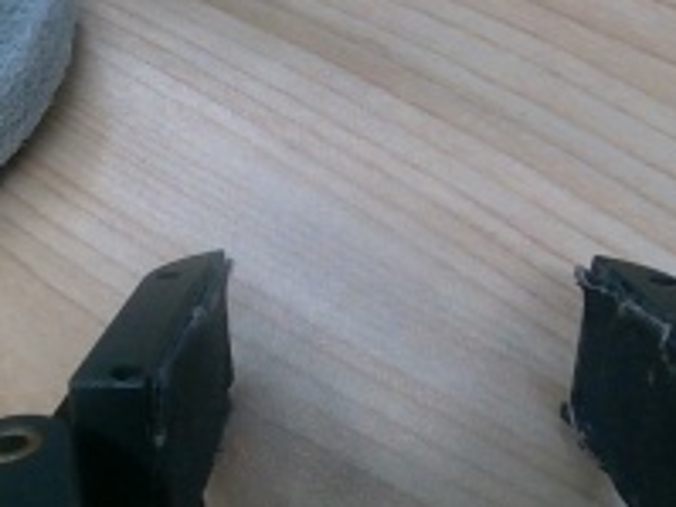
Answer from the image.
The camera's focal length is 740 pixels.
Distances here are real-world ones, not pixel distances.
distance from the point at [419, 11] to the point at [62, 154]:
0.075 metres
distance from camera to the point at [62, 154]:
0.131 metres
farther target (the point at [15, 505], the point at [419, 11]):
the point at [419, 11]
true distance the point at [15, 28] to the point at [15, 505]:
0.085 metres
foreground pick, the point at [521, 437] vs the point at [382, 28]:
the point at [521, 437]
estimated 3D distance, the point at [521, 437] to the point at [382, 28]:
0.084 metres
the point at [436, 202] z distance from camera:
0.126 metres
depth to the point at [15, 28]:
0.116 metres
